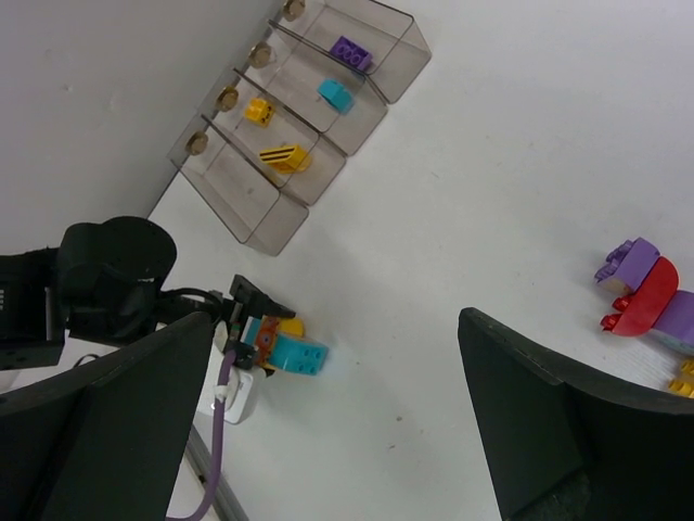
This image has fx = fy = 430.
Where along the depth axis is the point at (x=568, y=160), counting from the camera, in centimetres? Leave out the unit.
39.4

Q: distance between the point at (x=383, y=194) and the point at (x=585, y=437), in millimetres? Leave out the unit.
431

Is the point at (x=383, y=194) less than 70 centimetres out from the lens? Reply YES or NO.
YES.

